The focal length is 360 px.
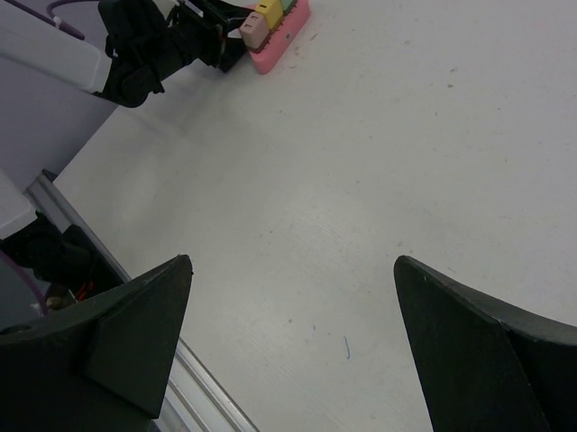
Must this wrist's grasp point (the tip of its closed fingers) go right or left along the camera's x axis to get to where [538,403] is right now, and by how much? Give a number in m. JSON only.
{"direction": "right", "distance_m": 0.045}

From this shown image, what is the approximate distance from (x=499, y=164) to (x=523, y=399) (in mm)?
411

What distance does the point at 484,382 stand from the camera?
7.9cm

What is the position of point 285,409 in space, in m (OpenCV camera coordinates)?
(-0.012, 0.210, 0.395)

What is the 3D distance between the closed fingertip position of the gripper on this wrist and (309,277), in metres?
0.30

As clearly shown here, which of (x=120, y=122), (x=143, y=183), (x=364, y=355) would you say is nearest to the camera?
(x=364, y=355)

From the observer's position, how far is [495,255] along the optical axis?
378 mm

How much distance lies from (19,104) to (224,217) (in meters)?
0.46

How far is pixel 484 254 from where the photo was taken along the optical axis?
38.2 cm

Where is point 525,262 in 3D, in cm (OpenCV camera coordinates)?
(23.9, 4.2, 36.6)

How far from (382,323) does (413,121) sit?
26.6 cm

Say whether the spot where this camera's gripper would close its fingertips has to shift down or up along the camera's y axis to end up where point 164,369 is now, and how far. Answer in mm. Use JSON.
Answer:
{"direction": "down", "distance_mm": 33}

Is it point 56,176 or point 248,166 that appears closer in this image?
point 248,166

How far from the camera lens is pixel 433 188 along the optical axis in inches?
16.92

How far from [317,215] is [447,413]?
1.239ft

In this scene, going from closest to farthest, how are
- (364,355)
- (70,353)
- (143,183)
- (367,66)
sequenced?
(70,353)
(364,355)
(367,66)
(143,183)

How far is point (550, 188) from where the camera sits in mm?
383

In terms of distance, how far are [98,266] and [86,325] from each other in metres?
0.55

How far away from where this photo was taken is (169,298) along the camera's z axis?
0.408 feet

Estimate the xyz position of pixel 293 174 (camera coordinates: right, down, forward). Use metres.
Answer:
(-0.003, -0.068, 0.510)

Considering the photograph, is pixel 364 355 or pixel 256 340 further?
pixel 256 340

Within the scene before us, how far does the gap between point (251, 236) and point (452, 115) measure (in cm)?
31.0

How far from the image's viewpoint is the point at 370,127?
0.49 m

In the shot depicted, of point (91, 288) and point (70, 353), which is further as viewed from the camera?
point (91, 288)

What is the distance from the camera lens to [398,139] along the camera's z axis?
0.47 metres

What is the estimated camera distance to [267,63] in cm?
59.1

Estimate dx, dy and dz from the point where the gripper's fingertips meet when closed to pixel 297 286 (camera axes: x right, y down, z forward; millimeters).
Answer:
(4, 63, 294)
